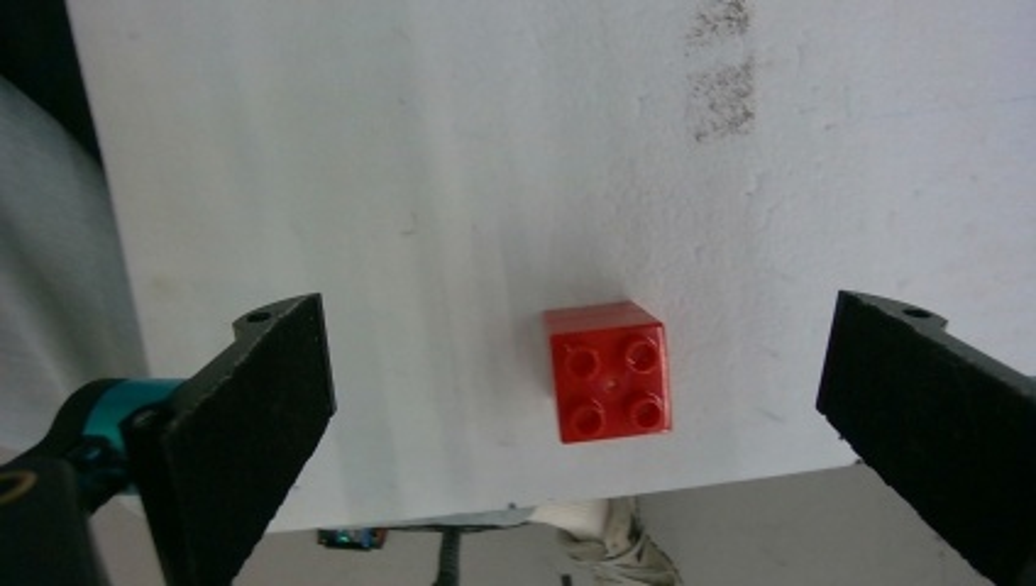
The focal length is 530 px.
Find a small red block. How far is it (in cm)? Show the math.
Pixel: (607, 335)
Edges: (556, 377), (665, 365)
Size in pixels = √((665 - 556)² + (377 - 365)²) = 110 px
Real size ≈ 3.0 cm
Distance from the camera = focal length · real size / size in pixels = 530 · 3.0 / 110 = 14.5 cm
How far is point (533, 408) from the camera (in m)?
0.187
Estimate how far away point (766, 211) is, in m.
0.183
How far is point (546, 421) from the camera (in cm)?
18.8
